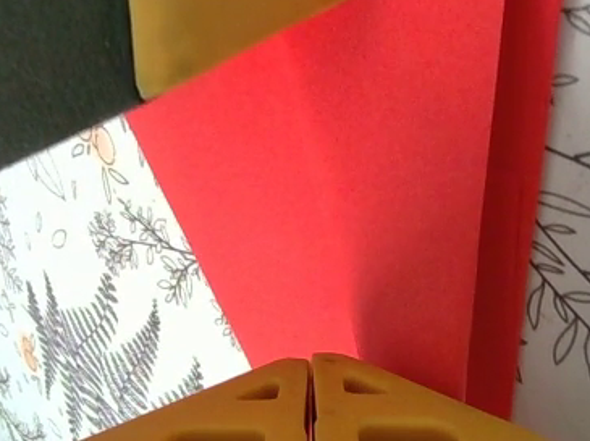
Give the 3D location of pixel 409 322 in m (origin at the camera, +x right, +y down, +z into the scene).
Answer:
(0.017, 0.015, 0.097)

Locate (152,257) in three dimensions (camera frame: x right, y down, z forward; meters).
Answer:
(-0.034, 0.009, 0.154)

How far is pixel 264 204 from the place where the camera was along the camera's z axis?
114mm

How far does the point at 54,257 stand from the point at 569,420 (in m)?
0.159

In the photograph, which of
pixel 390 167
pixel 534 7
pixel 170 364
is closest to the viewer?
pixel 534 7

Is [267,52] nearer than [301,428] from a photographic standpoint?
No

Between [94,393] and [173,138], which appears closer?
[173,138]

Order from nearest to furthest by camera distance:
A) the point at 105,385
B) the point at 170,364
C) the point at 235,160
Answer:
the point at 235,160
the point at 170,364
the point at 105,385

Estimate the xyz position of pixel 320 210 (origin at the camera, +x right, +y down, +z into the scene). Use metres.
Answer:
(0.004, -0.002, 0.104)

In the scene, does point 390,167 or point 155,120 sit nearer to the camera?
point 390,167

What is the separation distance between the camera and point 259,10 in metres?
0.064

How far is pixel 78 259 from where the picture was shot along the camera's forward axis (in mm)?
187

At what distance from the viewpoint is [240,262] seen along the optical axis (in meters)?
0.127

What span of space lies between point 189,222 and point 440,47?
0.074 meters

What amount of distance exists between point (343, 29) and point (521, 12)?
26 millimetres

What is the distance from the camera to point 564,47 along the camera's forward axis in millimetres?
70

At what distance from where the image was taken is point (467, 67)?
0.077m

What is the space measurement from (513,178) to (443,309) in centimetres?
2.2

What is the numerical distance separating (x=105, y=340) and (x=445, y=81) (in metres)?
0.142

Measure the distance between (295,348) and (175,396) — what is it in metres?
0.058

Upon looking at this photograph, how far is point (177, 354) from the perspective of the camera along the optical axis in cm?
16.0

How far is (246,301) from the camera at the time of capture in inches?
5.09

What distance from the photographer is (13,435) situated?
0.296 metres
